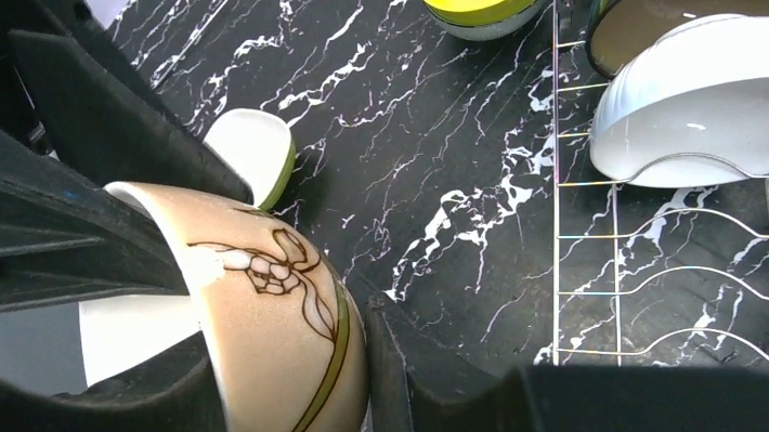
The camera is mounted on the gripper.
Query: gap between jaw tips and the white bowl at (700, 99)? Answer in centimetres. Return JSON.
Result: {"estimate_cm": 22.5}
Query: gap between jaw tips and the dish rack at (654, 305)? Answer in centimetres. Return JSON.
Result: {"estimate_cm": 29.3}
